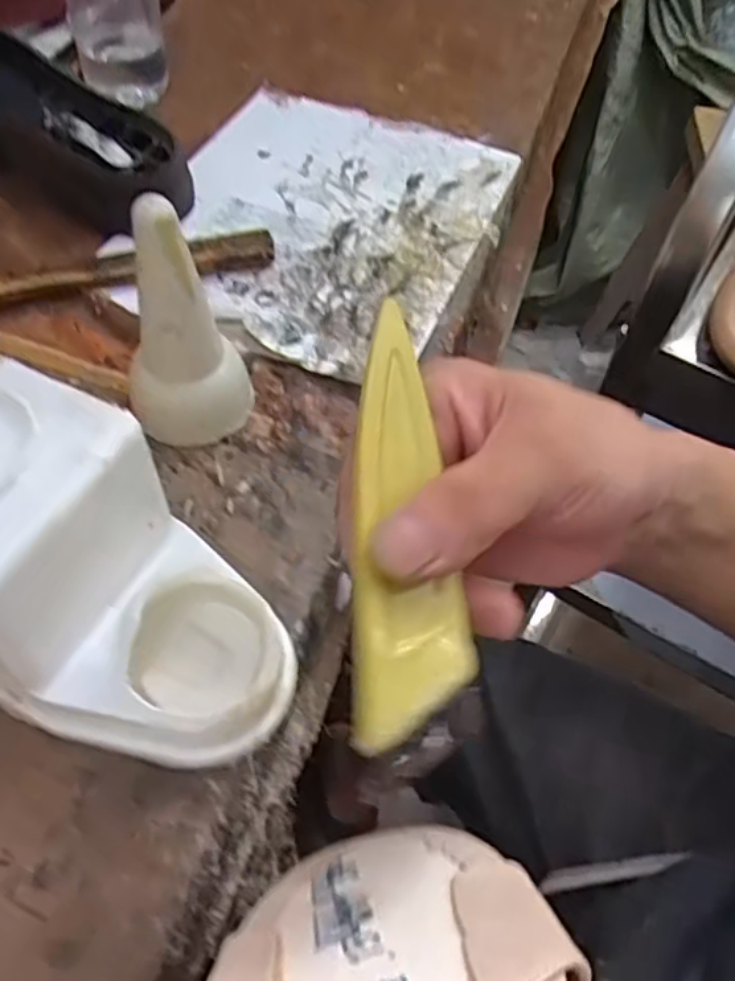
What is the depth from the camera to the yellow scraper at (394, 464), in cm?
21.0
